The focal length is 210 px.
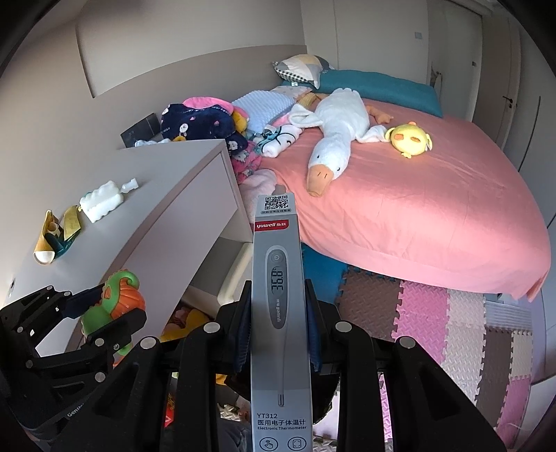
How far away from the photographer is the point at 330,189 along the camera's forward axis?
703 mm

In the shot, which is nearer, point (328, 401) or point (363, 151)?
point (328, 401)

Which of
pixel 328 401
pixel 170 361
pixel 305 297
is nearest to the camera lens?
pixel 170 361

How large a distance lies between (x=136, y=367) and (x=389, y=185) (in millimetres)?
775

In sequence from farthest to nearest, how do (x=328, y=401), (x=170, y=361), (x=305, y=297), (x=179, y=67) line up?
1. (x=179, y=67)
2. (x=328, y=401)
3. (x=305, y=297)
4. (x=170, y=361)

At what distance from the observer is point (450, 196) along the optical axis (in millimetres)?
594

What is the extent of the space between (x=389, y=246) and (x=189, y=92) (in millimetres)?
1082

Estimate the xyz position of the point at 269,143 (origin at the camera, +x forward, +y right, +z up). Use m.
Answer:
(0.778, -0.033, 0.351)

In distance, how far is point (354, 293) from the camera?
35.21 inches

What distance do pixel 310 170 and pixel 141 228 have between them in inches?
22.22

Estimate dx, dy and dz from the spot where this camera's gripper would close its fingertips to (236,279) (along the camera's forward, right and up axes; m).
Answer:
(0.415, -0.112, -0.081)

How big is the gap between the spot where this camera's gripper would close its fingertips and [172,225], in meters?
0.251

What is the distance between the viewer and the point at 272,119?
0.840 m

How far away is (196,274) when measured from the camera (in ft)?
1.849

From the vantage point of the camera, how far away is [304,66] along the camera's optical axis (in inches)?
52.06

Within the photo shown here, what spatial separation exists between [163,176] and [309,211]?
1.861 ft

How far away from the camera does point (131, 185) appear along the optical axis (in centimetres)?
29.1

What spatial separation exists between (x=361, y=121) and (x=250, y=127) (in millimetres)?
506

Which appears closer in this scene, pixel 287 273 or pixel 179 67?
pixel 287 273

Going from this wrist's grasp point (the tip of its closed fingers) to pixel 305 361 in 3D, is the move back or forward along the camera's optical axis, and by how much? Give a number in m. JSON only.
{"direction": "back", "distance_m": 0.048}

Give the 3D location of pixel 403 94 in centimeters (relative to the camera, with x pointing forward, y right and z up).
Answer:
(120.0, 98.5, 110.4)

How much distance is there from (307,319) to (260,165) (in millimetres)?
753

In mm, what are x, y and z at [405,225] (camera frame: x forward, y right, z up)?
(664, 453, 31)

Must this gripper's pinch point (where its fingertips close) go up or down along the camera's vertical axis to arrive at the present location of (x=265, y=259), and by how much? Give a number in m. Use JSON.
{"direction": "up", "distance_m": 0.023}

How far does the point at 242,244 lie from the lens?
61.2cm

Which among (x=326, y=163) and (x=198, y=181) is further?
(x=326, y=163)

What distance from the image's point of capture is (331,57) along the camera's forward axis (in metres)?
1.883
